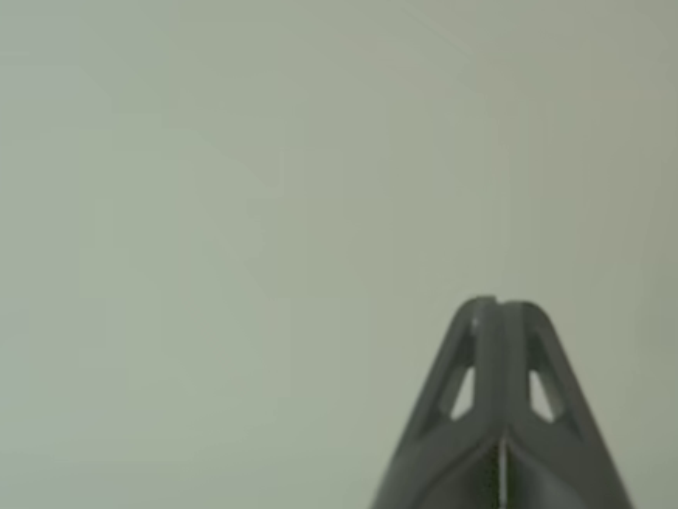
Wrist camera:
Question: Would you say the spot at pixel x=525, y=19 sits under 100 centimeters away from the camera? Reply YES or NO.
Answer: YES

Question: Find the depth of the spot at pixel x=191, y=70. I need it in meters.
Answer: 0.629 meters

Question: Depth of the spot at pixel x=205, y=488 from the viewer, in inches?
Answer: 34.1 inches

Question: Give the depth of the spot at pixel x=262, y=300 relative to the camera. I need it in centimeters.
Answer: 73.5 centimeters

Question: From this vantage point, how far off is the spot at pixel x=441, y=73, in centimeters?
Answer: 61.1 centimeters

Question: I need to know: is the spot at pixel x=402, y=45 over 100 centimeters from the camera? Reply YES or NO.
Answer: NO

